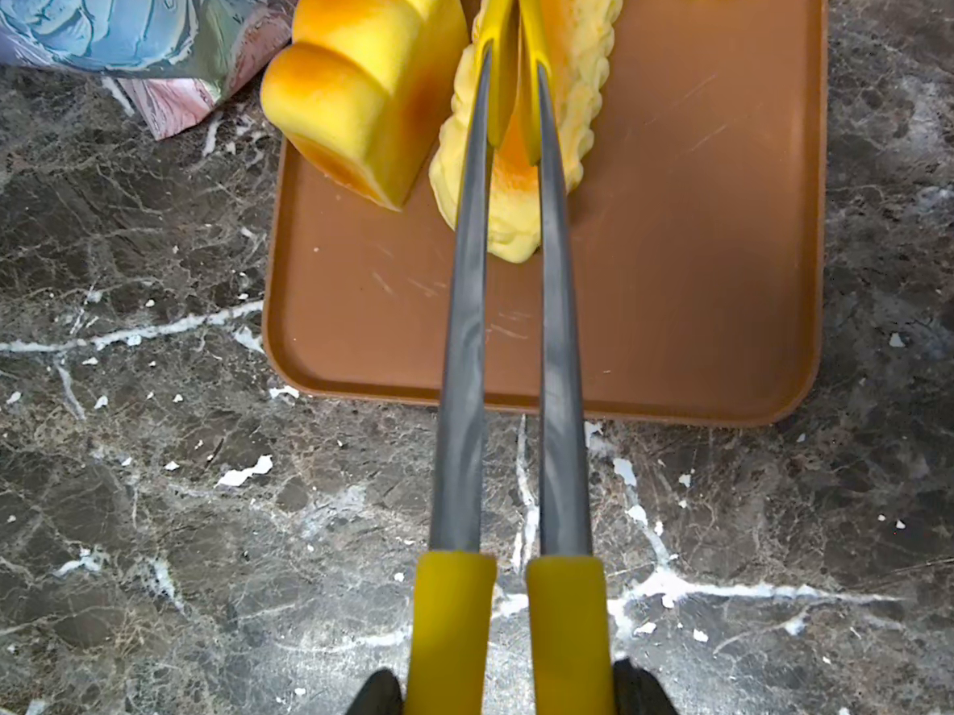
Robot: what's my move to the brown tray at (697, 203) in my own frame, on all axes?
Right 9.3 cm, up 4.1 cm, forward 21.5 cm
